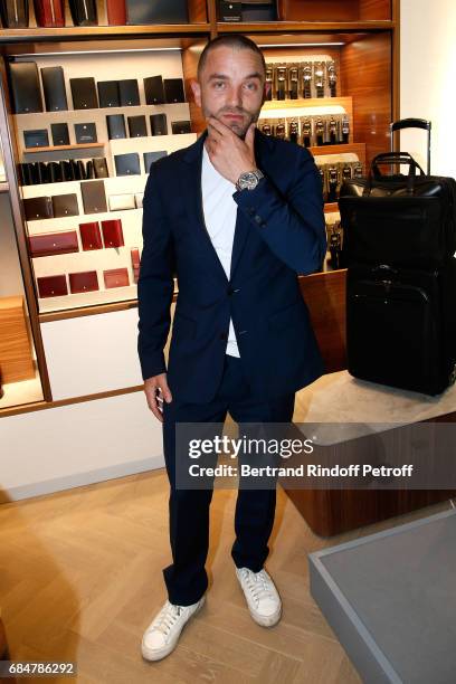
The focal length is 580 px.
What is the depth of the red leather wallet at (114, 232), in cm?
265.4
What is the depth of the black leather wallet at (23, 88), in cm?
240.4
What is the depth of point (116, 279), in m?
2.697
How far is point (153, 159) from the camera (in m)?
2.656
